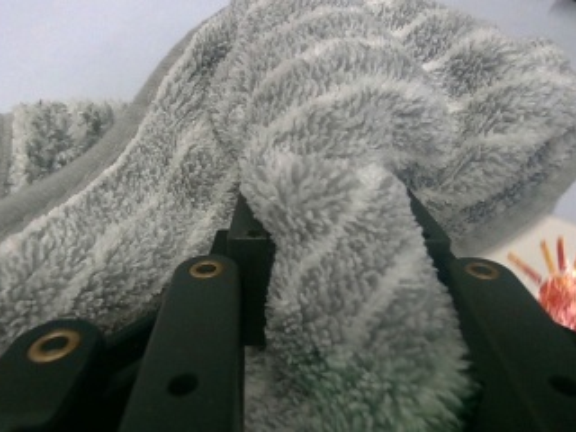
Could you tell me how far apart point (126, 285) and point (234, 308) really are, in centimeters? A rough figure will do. 4 cm.
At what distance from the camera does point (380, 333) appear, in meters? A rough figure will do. 0.06 m.
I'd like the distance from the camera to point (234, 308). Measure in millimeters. 66 mm.
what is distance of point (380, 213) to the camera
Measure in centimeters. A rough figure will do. 7 cm.
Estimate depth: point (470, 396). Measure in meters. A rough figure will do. 0.06 m.
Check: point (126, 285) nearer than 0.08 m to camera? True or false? False.
